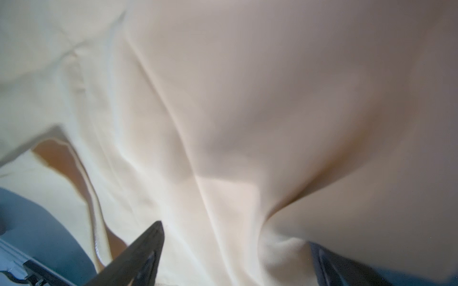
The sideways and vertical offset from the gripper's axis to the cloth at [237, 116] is 0.3 cm right and 5.6 cm up.
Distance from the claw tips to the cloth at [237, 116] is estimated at 6.3 cm.
